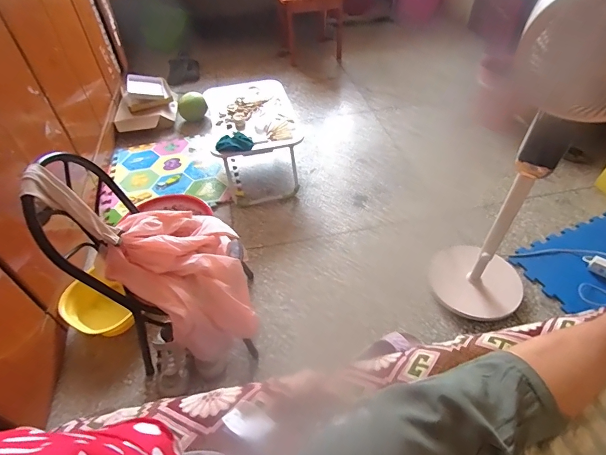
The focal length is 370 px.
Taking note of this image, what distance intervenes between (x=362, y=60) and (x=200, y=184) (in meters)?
1.425

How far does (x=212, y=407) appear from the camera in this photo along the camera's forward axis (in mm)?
580

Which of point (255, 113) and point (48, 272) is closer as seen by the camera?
point (48, 272)

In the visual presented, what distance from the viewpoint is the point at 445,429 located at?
1.513ft

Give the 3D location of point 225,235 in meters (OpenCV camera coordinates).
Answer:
(-0.211, 0.022, 1.023)

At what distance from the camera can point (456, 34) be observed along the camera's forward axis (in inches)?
90.50

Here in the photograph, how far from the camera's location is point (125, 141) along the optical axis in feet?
6.571

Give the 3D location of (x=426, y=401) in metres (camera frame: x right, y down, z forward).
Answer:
(0.158, 0.222, 0.478)

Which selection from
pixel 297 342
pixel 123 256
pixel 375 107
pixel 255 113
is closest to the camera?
pixel 123 256

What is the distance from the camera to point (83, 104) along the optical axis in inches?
76.70

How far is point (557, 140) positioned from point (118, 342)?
1287mm

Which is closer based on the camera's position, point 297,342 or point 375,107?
point 297,342

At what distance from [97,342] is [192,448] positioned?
0.783 m

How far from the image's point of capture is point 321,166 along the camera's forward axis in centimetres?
175.4

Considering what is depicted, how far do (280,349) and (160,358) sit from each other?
34.7cm

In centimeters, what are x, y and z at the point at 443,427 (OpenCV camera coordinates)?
(17.3, 24.6, 46.1)

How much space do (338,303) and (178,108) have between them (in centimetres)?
147.9

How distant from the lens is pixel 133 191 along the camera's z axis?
1.649 meters

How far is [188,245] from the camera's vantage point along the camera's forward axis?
958mm

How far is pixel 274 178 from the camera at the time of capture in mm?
1702

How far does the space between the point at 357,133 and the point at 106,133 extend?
1.260 meters

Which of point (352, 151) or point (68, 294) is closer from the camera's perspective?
point (68, 294)

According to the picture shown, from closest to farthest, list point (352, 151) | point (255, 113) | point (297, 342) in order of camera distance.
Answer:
point (297, 342), point (255, 113), point (352, 151)
